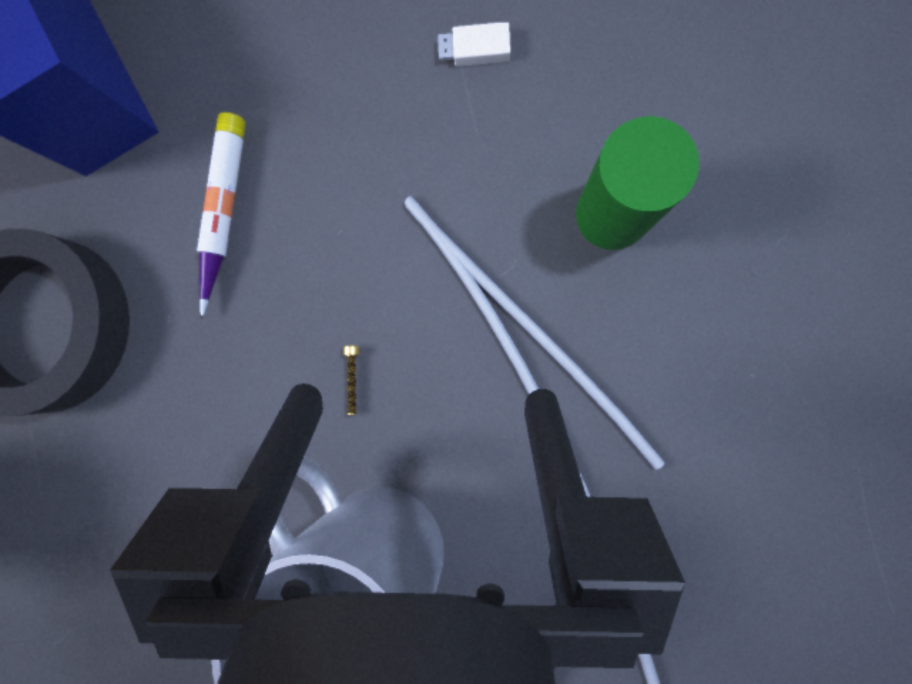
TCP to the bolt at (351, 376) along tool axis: 0.111 m
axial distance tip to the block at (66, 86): 0.147 m
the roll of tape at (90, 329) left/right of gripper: left
